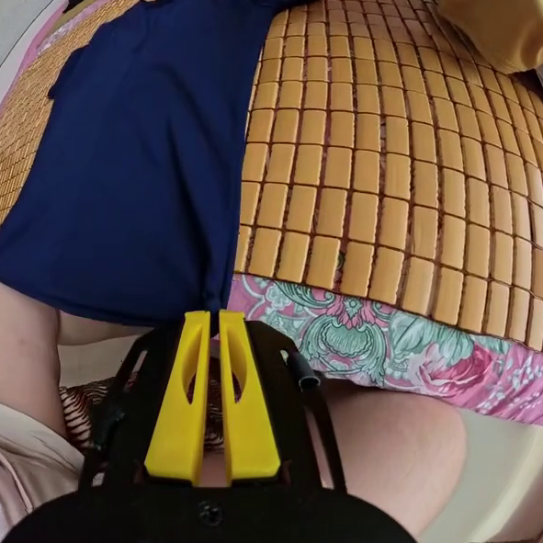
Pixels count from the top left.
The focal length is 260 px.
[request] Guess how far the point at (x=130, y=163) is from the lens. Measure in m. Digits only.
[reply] 0.23
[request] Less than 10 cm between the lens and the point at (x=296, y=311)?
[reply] no
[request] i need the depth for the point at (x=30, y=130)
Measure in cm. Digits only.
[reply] 35
